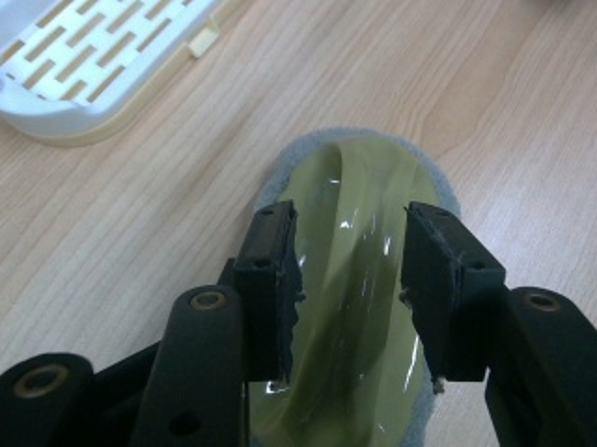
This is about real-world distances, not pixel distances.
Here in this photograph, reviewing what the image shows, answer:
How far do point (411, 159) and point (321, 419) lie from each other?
0.285 feet

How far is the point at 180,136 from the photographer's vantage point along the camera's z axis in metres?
0.19

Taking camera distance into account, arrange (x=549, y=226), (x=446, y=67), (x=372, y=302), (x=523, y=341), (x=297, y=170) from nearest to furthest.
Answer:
(x=523, y=341) → (x=372, y=302) → (x=297, y=170) → (x=549, y=226) → (x=446, y=67)

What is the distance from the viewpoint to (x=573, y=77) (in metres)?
0.20

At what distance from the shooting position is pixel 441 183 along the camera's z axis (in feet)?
0.53

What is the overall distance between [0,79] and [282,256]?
148 mm

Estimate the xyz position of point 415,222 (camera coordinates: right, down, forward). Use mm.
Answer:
(28, 0, 95)

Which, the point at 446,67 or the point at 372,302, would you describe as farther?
the point at 446,67

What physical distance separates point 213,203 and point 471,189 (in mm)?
115

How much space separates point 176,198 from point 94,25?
90mm

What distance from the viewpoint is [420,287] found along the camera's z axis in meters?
0.09

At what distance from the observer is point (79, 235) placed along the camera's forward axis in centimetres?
17.3

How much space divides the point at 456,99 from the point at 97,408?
0.628 ft

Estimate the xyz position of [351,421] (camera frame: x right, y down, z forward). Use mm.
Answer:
(16, 59, 118)

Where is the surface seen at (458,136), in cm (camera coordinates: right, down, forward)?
(7.5, -4.1, 18.8)

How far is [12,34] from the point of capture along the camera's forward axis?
7.14 inches

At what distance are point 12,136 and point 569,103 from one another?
26.4cm

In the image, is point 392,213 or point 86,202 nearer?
point 392,213

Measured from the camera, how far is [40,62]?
0.593 ft

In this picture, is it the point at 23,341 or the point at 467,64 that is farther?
the point at 467,64

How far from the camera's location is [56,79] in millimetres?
178

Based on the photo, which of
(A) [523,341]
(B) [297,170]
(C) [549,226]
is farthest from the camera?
(C) [549,226]

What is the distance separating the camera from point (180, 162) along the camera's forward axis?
0.599ft
